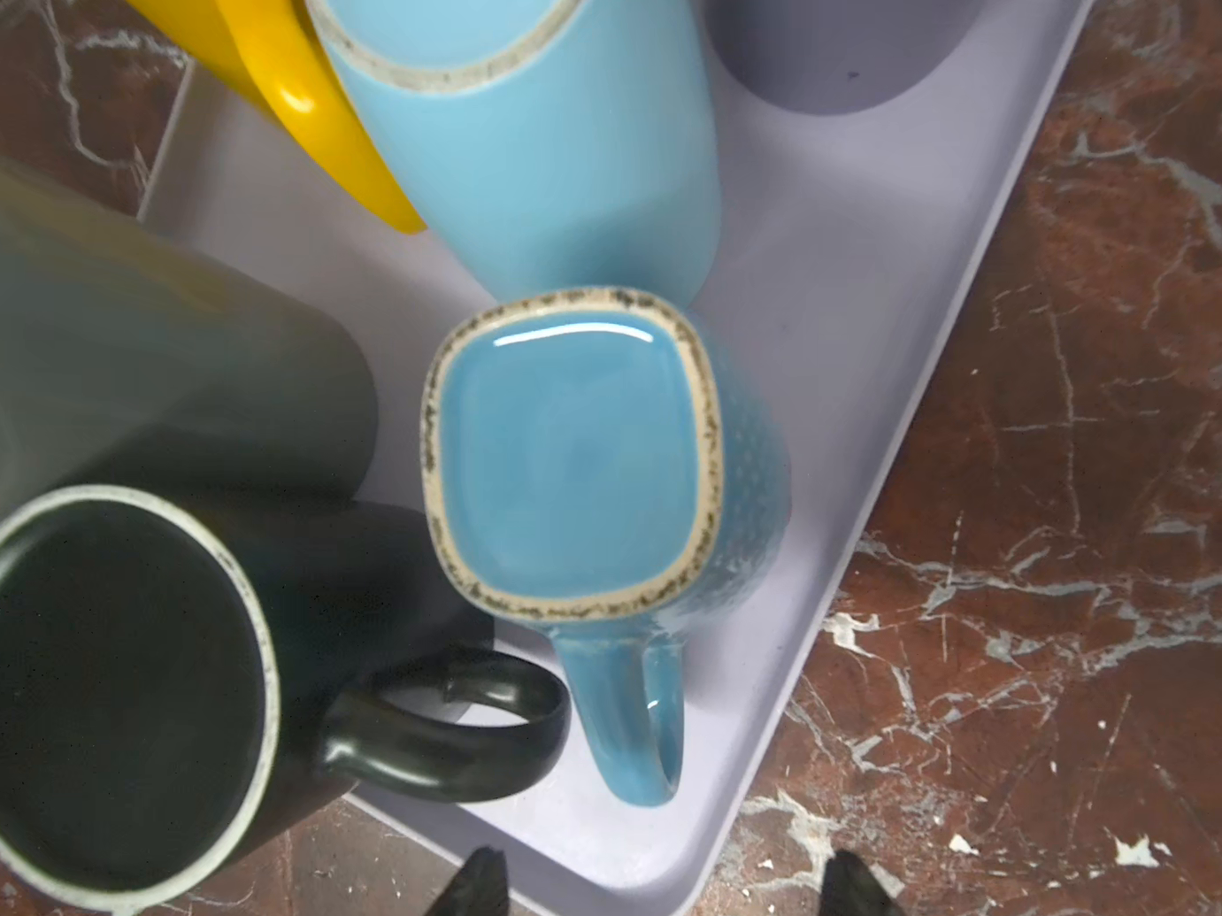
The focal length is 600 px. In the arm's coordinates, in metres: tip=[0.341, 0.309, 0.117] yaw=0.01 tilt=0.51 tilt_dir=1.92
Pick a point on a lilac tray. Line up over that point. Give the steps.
Lilac tray: at (839, 321)
Where the gripper would land: (704, 701)
Offset right in the image ≈ 0.043 m
Offset up in the image ≈ 0.115 m
Image right, in the arm's axes = (cos(yaw), sin(yaw)) = (cos(0.01), sin(0.01)) = (1.000, 0.010)
Image up, in the arm's axes = (-sin(yaw), cos(yaw)) = (-0.010, 1.000)
Move = offset right × image right + offset up × image up = 0.043 × (1.000, 0.010) + 0.115 × (-0.010, 1.000) = (0.042, 0.115) m
Goal = tip + move = (0.341, 0.309) + (0.042, 0.115) = (0.383, 0.424) m
Distance to move = √(0.042² + 0.115²) = 0.122 m
Lined up already (within 0.02 m)? 0.122 ≥ 0.02, so no
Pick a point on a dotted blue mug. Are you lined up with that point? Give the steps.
Dotted blue mug: at (572, 461)
Where the gripper would land: (704, 701)
Offset right in the image ≈ -0.011 m
Offset up in the image ≈ 0.061 m
Image right, in the arm's axes = (cos(yaw), sin(yaw)) = (cos(0.01), sin(0.01)) = (1.000, 0.010)
Image up, in the arm's axes = (-sin(yaw), cos(yaw)) = (-0.010, 1.000)
Move = offset right × image right + offset up × image up = -0.011 × (1.000, 0.010) + 0.061 × (-0.010, 1.000) = (-0.012, 0.061) m
Goal = tip + move = (0.341, 0.309) + (-0.012, 0.061) = (0.329, 0.370) m
Distance to move = √((-0.012)² + 0.061²) = 0.062 m
Lined up (within 0.02 m)? 0.062 ≥ 0.02, so no
